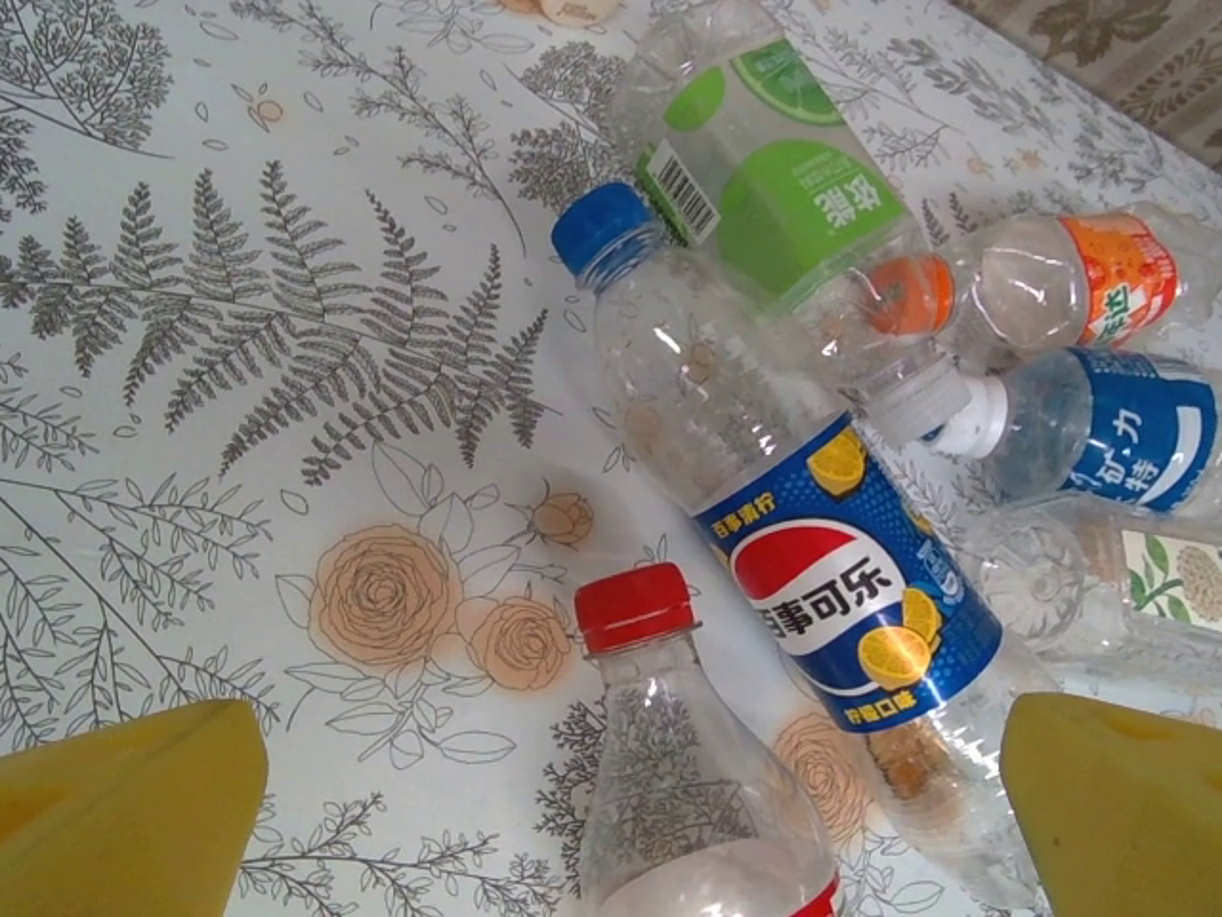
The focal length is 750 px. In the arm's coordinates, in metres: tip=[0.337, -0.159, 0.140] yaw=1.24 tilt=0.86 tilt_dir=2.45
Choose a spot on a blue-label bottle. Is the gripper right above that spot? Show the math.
Blue-label bottle: at (850, 583)
Spot straight below the gripper: (457, 727)
Error right in the image: about 0.091 m
Error up in the image: about 0.036 m
Image right, in the arm's axes = (cos(yaw), sin(yaw)) = (cos(1.24), sin(1.24)) = (0.325, 0.946)
Image up, in the arm's axes = (-sin(yaw), cos(yaw)) = (-0.946, 0.325)
Move = error right * image right + error up * image up = 0.091 * (0.325, 0.946) + 0.036 * (-0.946, 0.325) = (-0.004, 0.098) m
New position = tip + move = (0.337, -0.159) + (-0.004, 0.098) = (0.333, -0.061) m
Distance to move = sqrt((-0.004)^2 + 0.098^2) = 0.098 m
Lined up (within 0.02 m)? 0.098 >= 0.02, so no
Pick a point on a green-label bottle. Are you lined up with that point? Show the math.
Green-label bottle: at (764, 172)
Spot straight below the gripper: (457, 727)
Error right in the image: about 0.076 m
Error up in the image: about 0.163 m
Image right, in the arm's axes = (cos(yaw), sin(yaw)) = (cos(1.24), sin(1.24)) = (0.325, 0.946)
Image up, in the arm's axes = (-sin(yaw), cos(yaw)) = (-0.946, 0.325)
Move = error right * image right + error up * image up = 0.076 * (0.325, 0.946) + 0.163 * (-0.946, 0.325) = (-0.129, 0.125) m
New position = tip + move = (0.337, -0.159) + (-0.129, 0.125) = (0.208, -0.034) m
Distance to move = sqrt((-0.129)^2 + 0.125^2) = 0.180 m
Lined up (within 0.02 m)? 0.180 >= 0.02, so no
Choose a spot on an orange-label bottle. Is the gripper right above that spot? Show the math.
Orange-label bottle: at (1079, 277)
Spot straight below the gripper: (457, 727)
Error right in the image: about 0.213 m
Error up in the image: about 0.157 m
Image right, in the arm's axes = (cos(yaw), sin(yaw)) = (cos(1.24), sin(1.24)) = (0.325, 0.946)
Image up, in the arm's axes = (-sin(yaw), cos(yaw)) = (-0.946, 0.325)
Move = error right * image right + error up * image up = 0.213 * (0.325, 0.946) + 0.157 * (-0.946, 0.325) = (-0.079, 0.253) m
New position = tip + move = (0.337, -0.159) + (-0.079, 0.253) = (0.258, 0.094) m
Distance to move = sqrt((-0.079)^2 + 0.253^2) = 0.265 m
Lined up (within 0.02 m)? 0.265 >= 0.02, so no
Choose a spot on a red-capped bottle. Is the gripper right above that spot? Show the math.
Red-capped bottle: at (659, 765)
Spot straight below the gripper: (457, 727)
Error right in the image: about 0.042 m
Error up in the image: about -0.009 m
Image right, in the arm's axes = (cos(yaw), sin(yaw)) = (cos(1.24), sin(1.24)) = (0.325, 0.946)
Image up, in the arm's axes = (-sin(yaw), cos(yaw)) = (-0.946, 0.325)
Move = error right * image right + error up * image up = 0.042 * (0.325, 0.946) + (-0.009) * (-0.946, 0.325) = (0.022, 0.037) m
New position = tip + move = (0.337, -0.159) + (0.022, 0.037) = (0.359, -0.122) m
Distance to move = sqrt(0.022^2 + 0.037^2) = 0.043 m
Lined up (within 0.02 m)? 0.043 >= 0.02, so no
